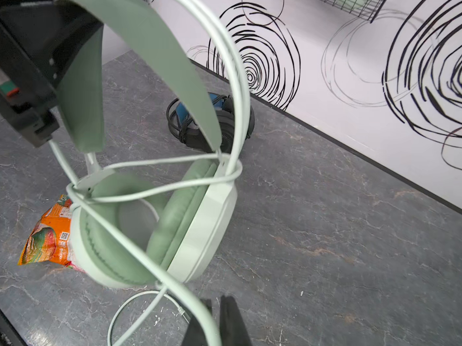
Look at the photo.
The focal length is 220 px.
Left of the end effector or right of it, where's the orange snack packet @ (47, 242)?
Left.
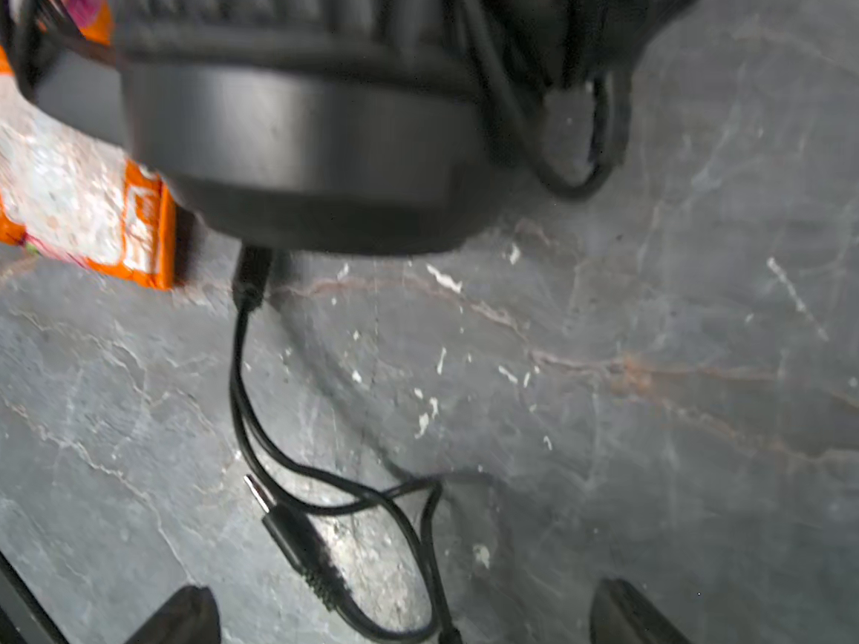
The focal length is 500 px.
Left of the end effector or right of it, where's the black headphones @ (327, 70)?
Left.
